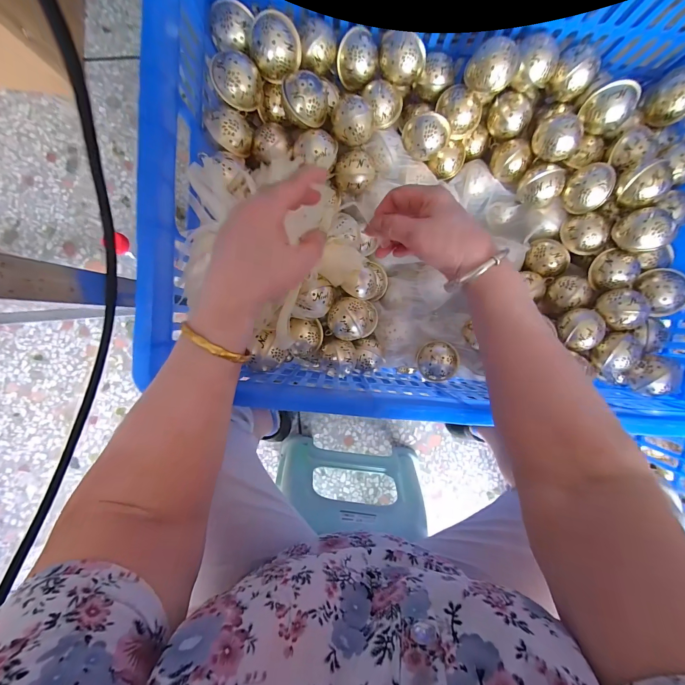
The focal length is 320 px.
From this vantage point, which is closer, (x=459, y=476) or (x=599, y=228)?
(x=599, y=228)

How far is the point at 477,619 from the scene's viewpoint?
17.5 cm

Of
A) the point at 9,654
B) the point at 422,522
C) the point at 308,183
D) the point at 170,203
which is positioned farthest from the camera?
the point at 422,522

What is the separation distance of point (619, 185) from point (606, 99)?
10.3 cm

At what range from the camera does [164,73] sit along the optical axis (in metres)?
0.305

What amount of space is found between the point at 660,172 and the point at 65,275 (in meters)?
0.614

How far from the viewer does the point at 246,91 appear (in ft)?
1.217

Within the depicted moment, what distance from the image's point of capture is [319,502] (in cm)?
53.2

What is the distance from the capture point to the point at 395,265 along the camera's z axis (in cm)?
50.4

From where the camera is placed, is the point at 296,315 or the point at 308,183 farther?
the point at 296,315

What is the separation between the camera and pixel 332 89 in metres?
0.413

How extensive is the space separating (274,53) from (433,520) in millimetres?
859

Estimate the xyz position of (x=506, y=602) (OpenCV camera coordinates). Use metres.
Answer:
(0.096, 0.152, 0.189)

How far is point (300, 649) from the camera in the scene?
164 millimetres

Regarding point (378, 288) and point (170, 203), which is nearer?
point (170, 203)

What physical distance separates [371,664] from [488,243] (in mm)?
282

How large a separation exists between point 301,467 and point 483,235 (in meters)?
0.519

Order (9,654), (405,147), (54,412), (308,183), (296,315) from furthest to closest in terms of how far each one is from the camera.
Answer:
(54,412) → (405,147) → (296,315) → (308,183) → (9,654)

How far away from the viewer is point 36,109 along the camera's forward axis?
26.48 inches

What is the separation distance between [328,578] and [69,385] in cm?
79.6

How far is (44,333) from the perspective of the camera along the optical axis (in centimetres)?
71.3

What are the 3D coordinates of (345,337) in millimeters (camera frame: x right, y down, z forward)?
(4, -7, 418)

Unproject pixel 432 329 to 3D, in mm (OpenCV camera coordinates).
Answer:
(142, -21, 514)
